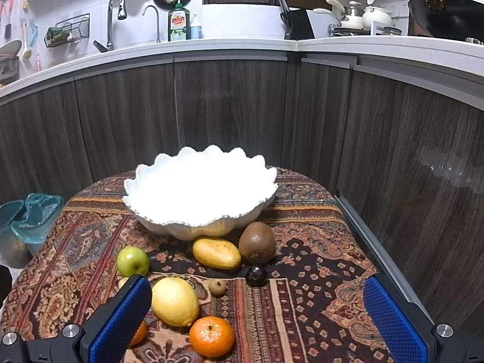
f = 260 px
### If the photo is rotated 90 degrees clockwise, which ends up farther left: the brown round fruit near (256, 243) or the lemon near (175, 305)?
the lemon

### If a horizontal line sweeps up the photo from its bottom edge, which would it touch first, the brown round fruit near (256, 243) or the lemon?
the lemon

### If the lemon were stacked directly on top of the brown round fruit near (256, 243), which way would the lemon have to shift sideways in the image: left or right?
right

